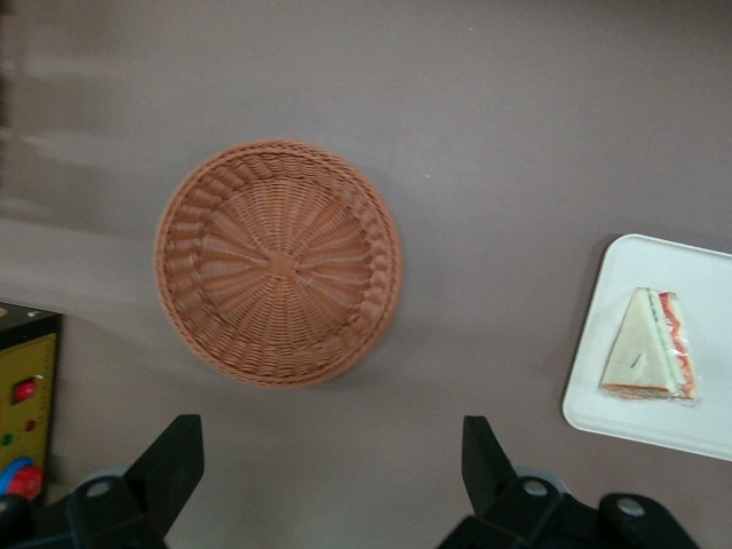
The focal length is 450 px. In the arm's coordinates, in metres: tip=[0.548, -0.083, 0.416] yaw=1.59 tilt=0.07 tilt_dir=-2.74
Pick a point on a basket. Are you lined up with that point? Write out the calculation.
Basket: at (278, 263)
Spot straight below the gripper: (366, 291)
Offset right in the picture ~ -0.111 m
Offset up in the picture ~ 0.035 m
Picture right, in the arm's axes = (cos(yaw), sin(yaw)) = (cos(1.59), sin(1.59)) = (-0.019, 1.000)
Picture up, in the arm's axes = (-sin(yaw), cos(yaw)) = (-1.000, -0.019)
Move = offset right * picture right + offset up * picture up = -0.111 * (-0.019, 1.000) + 0.035 * (-1.000, -0.019) = (-0.033, -0.112) m
Goal = tip + move = (0.548, -0.083) + (-0.033, -0.112) = (0.515, -0.195) m
Distance to move = sqrt((-0.033)**2 + (-0.112)**2) = 0.117 m
Lined up (within 0.02 m)? 0.117 >= 0.02, so no
